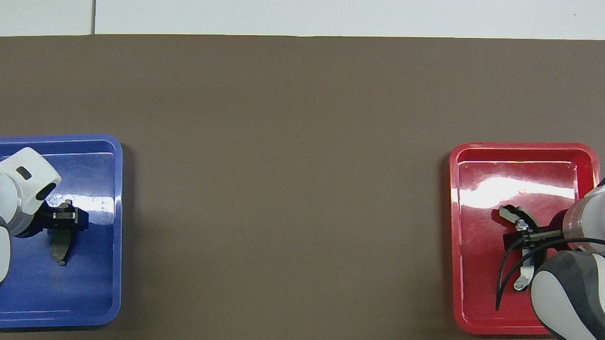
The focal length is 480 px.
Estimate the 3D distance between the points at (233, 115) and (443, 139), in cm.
38.7
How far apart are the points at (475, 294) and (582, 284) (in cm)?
34.2
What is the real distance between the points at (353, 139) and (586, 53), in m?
0.466
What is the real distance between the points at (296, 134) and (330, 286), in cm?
28.4
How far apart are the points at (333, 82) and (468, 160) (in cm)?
28.5
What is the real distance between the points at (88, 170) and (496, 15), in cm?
81.2
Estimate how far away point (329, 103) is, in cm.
88.6
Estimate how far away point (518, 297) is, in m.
0.844
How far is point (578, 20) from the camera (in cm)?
91.3
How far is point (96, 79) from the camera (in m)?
0.888
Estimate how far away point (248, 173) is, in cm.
87.7
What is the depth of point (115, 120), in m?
0.884
